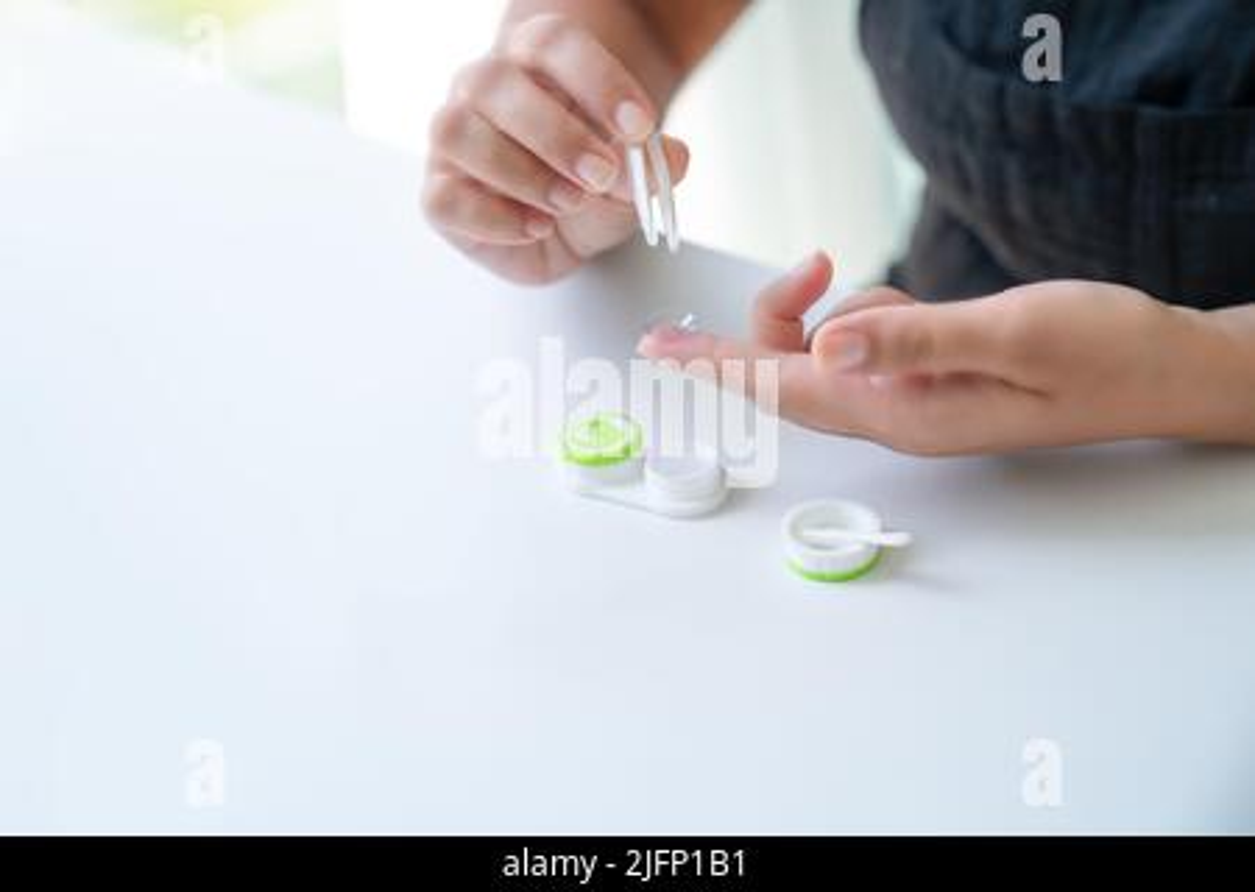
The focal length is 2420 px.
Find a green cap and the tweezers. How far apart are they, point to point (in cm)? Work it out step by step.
Green cap: at (603, 441), depth: about 79.7 cm
Tweezers: at (653, 193), depth: about 83.4 cm
Difference across the image: about 8.7 cm
Depth difference = 83.4 - 79.7 = 3.7 cm
Straight-line distance = sqrt(difference across the image^2 + depth difference^2) = sqrt(8.7^2 + 3.7^2) = 9.5 cm
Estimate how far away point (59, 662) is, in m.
0.743
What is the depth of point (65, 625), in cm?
75.5
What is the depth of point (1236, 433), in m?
0.780
